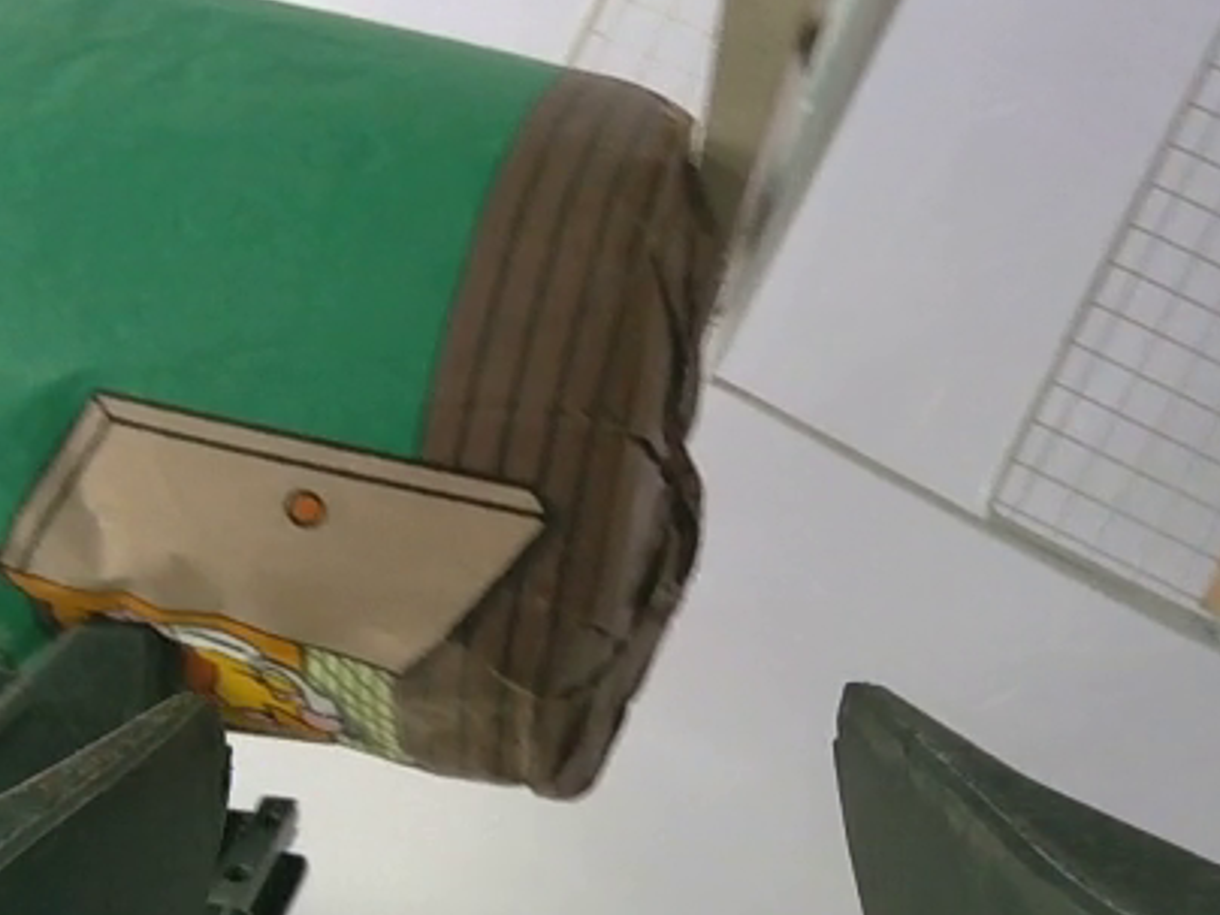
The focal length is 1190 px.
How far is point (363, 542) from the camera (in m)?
0.147
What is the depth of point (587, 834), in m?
0.658
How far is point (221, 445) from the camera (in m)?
0.149
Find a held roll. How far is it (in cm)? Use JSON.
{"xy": [179, 249], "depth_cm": 15.2}
